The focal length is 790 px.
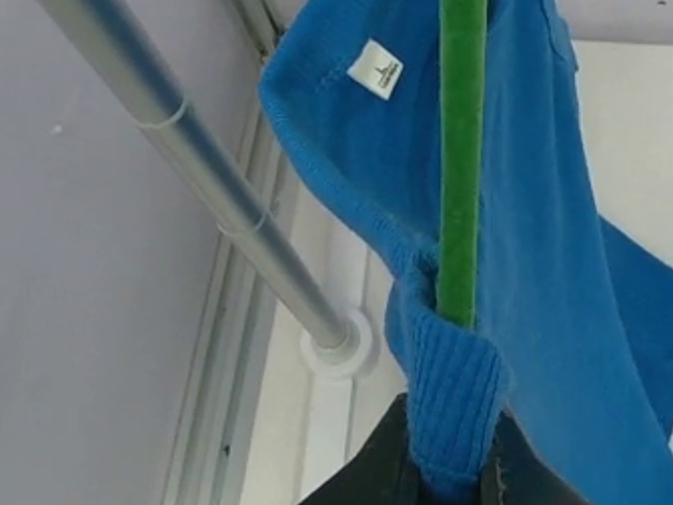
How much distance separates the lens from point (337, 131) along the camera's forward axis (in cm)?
18.7

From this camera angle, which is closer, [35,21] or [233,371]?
[35,21]

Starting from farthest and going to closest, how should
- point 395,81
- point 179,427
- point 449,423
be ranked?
point 179,427, point 395,81, point 449,423

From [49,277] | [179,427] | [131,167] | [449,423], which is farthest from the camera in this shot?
[179,427]

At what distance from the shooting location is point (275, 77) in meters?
0.188

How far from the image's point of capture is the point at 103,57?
0.249 meters

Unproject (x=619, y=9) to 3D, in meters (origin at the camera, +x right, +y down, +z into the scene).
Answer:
(0.230, -0.198, 0.624)

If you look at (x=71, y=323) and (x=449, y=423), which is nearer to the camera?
(x=449, y=423)

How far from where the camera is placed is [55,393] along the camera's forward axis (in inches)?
19.93

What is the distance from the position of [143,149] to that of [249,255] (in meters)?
0.225

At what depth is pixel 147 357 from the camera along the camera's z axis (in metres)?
0.609

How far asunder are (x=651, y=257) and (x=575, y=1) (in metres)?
0.219

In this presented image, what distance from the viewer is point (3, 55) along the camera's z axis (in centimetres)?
44.5

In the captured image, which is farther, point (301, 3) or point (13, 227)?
point (301, 3)

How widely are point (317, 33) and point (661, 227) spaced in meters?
0.471

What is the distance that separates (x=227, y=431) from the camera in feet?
2.030

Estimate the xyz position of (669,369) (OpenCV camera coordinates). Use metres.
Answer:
(0.241, 0.085, 0.537)

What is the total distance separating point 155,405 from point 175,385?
0.035 m

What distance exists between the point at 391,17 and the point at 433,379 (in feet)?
0.377

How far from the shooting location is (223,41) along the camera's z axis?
2.229 feet

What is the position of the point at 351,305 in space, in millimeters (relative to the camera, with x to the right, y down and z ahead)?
(13, 41, 603)

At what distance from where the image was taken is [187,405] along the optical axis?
2.097 ft

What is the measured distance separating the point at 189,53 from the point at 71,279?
211 mm
